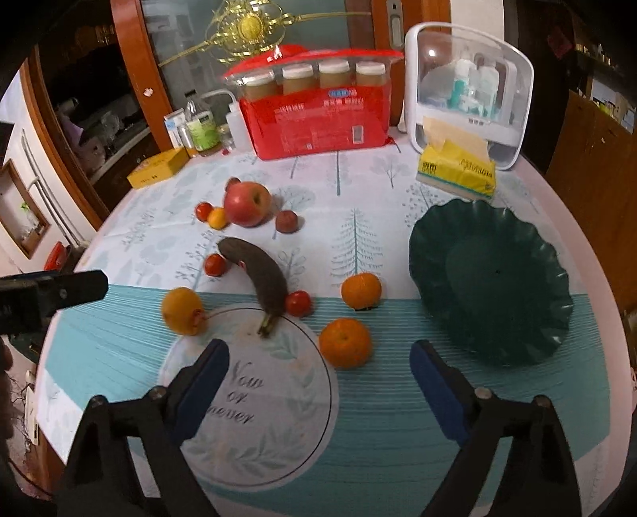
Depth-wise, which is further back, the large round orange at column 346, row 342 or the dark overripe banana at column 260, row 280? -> The dark overripe banana
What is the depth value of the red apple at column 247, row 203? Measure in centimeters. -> 31.1 cm
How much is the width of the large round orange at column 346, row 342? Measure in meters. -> 0.047 m
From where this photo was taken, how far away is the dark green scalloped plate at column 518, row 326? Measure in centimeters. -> 19.9 cm
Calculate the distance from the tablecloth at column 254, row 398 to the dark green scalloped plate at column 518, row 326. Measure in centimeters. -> 29.0 cm
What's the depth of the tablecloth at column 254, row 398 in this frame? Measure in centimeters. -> 20.7 cm
